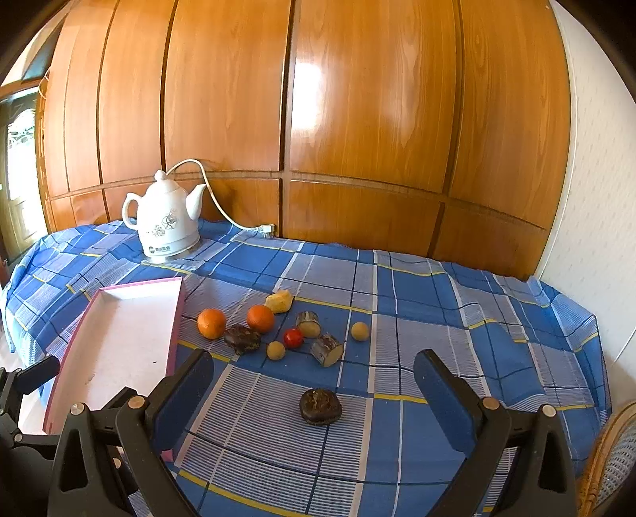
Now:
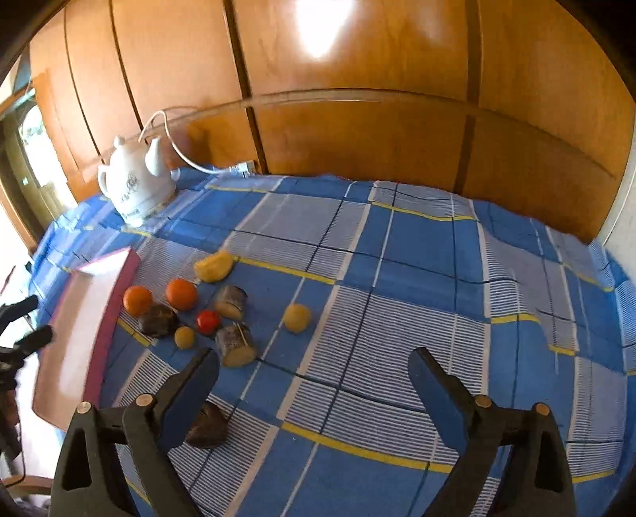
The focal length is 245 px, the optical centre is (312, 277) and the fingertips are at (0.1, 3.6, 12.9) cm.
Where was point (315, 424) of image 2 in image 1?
[395, 390]
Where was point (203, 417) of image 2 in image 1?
[315, 402]
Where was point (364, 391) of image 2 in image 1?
[414, 368]
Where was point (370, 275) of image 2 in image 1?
[392, 307]
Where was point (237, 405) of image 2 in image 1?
[336, 391]
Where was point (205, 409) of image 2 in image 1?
[315, 396]
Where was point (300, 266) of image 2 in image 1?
[344, 303]
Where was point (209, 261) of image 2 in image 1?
[277, 297]
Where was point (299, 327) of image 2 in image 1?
[364, 337]
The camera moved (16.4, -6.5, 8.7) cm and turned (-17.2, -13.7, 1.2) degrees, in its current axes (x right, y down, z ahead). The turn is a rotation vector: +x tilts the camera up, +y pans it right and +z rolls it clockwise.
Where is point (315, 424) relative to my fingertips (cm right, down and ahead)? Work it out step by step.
Same point in image 1: (395, 390)
Lens distortion: too large to triangulate
Depth ~ 17.4 cm
Right of the camera ~ 0.2 cm
Down from the camera ~ 12.0 cm
From the fingertips = (right, down, depth) - fingertips = (0.2, 12.0, 17.4) - (0.1, 3.6, 12.9) = (0.1, 8.4, 4.5) cm
Between the fingers? no
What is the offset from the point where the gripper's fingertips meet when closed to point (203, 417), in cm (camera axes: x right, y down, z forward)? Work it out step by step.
Same point in image 1: (315, 402)
Lens distortion: too large to triangulate
Depth ~ 16.3 cm
Right of the camera ~ -9.0 cm
Down from the camera ~ 11.5 cm
From the fingertips = (right, down, depth) - fingertips = (-9.0, 11.5, 16.3) - (0.1, 3.6, 12.9) = (-9.1, 7.9, 3.4) cm
Between the fingers? no
